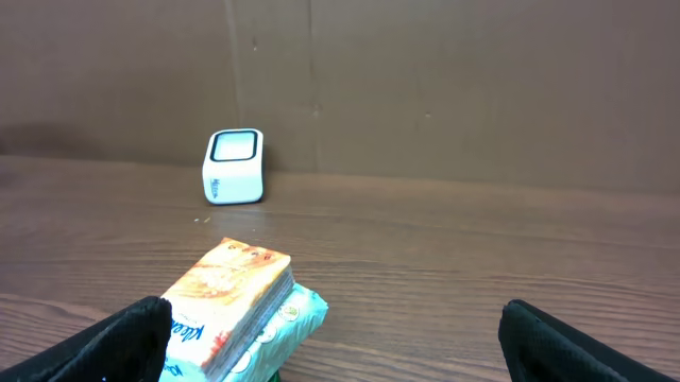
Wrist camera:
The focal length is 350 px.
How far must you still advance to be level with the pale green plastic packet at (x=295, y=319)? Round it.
8 cm
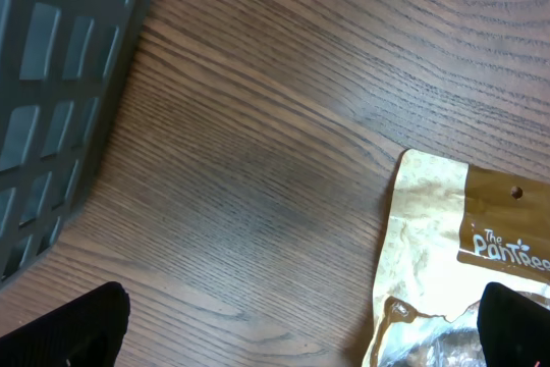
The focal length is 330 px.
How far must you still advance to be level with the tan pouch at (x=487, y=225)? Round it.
10 cm
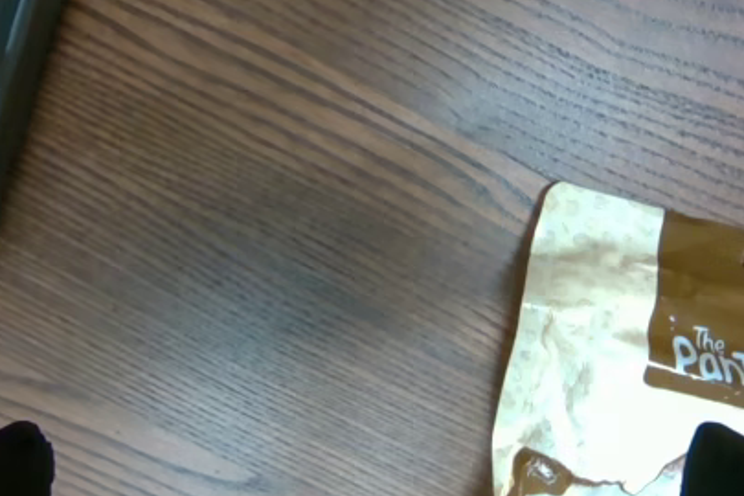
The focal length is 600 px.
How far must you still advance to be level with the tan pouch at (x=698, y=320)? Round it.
10 cm
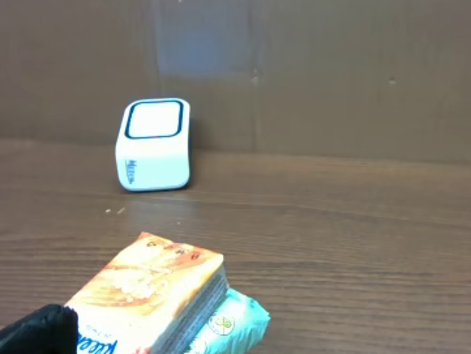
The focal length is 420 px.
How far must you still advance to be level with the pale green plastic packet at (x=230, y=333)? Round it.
8 cm
